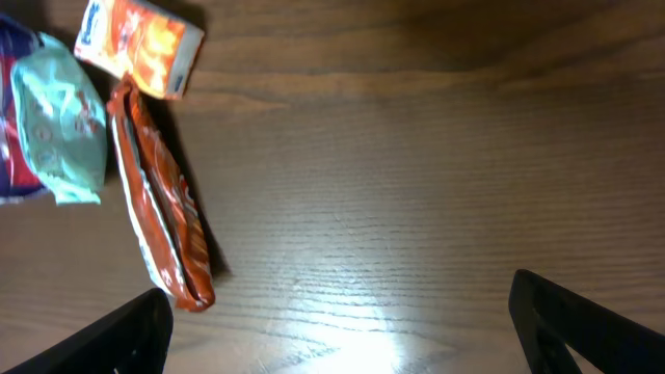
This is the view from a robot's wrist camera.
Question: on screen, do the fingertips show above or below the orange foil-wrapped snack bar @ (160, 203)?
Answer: below

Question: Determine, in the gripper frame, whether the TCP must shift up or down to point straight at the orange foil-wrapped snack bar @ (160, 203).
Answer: down

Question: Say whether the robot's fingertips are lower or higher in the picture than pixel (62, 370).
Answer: higher

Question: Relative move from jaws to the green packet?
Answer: left by 19.0 centimeters / up by 1.9 centimeters / forward by 16.1 centimeters

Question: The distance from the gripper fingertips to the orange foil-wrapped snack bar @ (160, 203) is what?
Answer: 18.4 centimeters

